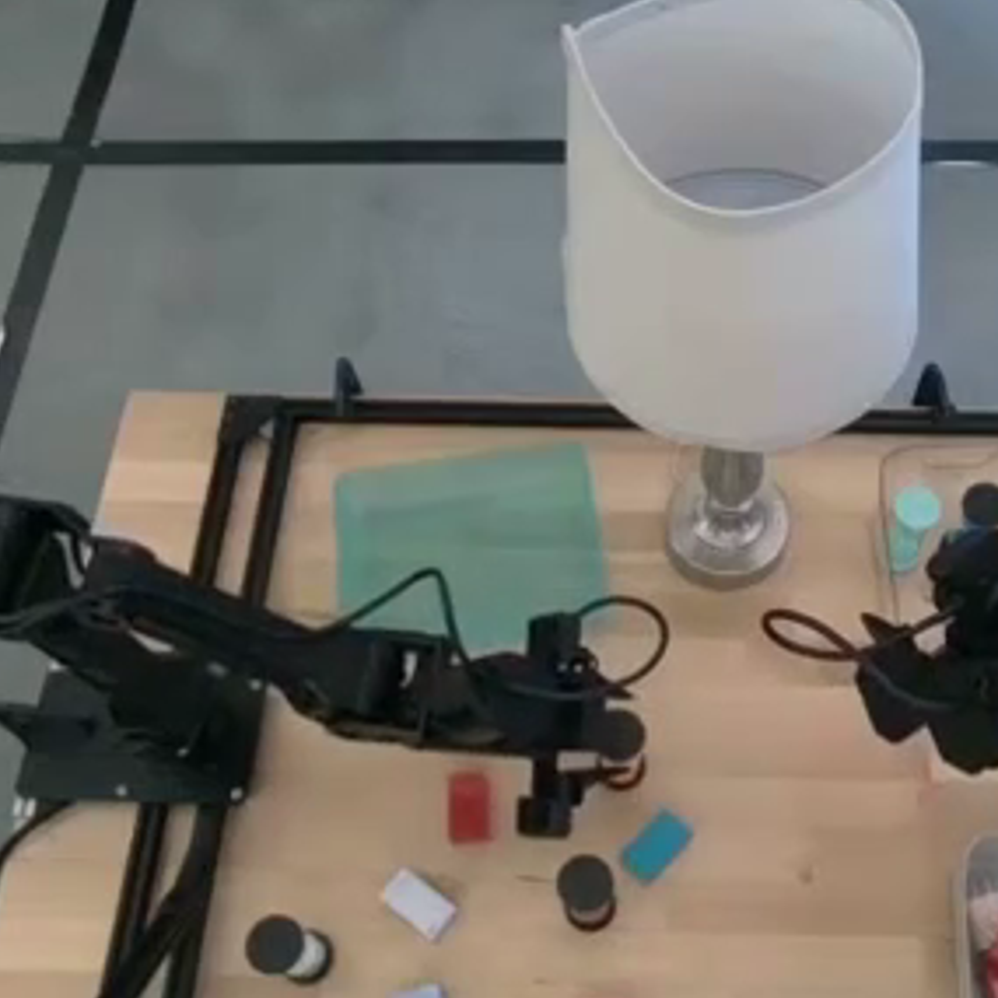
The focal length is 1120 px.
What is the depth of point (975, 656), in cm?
71.7
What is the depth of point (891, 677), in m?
0.713
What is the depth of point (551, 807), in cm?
87.9
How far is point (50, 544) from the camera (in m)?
0.724
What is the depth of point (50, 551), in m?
0.725
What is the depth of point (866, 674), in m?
0.717
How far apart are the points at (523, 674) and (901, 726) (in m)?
0.264
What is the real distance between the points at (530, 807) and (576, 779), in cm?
4.2
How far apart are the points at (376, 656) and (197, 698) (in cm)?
22.2
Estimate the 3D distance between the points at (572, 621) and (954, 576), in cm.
33.8
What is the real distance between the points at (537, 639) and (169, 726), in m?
0.302
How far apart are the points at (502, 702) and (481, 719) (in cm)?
1.9
